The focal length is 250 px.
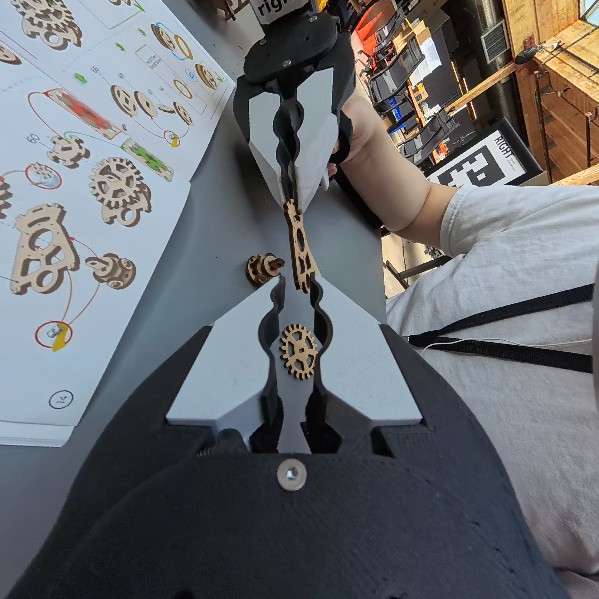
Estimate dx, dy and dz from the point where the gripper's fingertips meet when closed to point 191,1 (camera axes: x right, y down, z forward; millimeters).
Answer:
(-100, -262, 81)

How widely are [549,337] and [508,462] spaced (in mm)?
127

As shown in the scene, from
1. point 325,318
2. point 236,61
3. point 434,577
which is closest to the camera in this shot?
point 434,577

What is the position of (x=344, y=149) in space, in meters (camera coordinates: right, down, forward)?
(0.035, -0.117, 0.196)

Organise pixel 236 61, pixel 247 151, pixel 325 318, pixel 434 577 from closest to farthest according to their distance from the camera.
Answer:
pixel 434 577, pixel 325 318, pixel 247 151, pixel 236 61

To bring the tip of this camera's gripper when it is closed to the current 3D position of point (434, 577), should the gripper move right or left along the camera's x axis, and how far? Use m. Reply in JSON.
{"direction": "right", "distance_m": 0.021}

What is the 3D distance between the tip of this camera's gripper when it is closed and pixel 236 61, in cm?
26.5

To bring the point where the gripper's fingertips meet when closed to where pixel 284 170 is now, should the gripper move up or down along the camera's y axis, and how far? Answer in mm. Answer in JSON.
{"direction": "up", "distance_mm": 67}

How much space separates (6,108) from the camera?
0.311 feet

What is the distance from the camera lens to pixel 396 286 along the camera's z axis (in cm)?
277.6

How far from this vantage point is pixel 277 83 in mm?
186

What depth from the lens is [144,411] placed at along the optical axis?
66mm

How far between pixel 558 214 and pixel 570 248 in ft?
0.190

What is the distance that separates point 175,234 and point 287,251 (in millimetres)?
102

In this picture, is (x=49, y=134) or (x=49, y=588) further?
(x=49, y=134)

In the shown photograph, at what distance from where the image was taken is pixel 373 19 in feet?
15.367

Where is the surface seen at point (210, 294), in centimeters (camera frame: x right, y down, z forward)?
(-5.5, -0.3, 15.6)

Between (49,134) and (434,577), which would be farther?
(49,134)

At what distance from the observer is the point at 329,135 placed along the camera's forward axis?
0.159 meters

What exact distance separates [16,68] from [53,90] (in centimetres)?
1.1

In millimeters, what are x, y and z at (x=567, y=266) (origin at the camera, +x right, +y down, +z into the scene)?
(288, -35, 270)

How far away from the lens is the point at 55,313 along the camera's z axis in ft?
0.309

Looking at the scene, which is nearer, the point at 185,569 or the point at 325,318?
the point at 185,569

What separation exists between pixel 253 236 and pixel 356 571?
19.2 cm

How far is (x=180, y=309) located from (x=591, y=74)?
7483mm

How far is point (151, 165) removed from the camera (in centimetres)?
13.7

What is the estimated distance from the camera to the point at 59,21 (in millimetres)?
133
